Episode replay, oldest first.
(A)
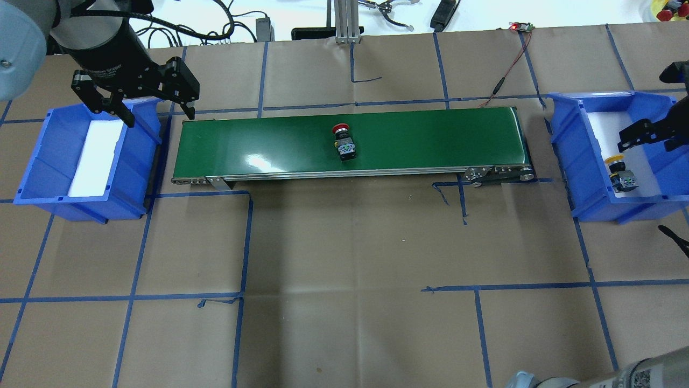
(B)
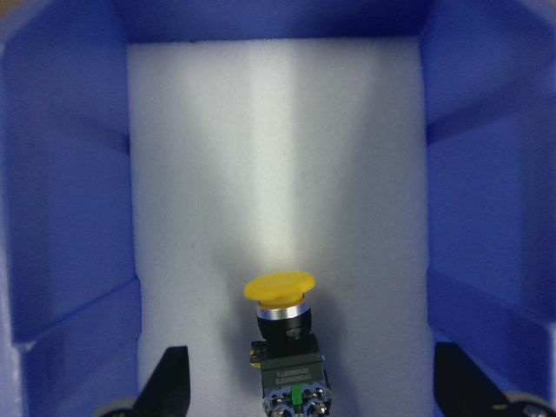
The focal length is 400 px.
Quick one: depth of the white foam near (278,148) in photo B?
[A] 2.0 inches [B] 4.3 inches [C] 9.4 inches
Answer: [C] 9.4 inches
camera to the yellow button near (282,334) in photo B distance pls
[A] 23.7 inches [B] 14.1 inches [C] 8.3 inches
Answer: [C] 8.3 inches
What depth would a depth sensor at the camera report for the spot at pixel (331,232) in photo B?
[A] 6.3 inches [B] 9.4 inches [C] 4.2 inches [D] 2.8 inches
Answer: [B] 9.4 inches
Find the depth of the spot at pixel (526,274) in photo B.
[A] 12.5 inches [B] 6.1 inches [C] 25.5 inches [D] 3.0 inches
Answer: [B] 6.1 inches
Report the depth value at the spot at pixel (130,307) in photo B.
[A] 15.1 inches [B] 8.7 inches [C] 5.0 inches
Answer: [B] 8.7 inches
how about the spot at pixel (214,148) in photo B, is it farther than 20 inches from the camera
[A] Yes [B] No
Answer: [B] No
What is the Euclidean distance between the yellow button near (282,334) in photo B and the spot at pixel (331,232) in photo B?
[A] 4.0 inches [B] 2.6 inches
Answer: [B] 2.6 inches
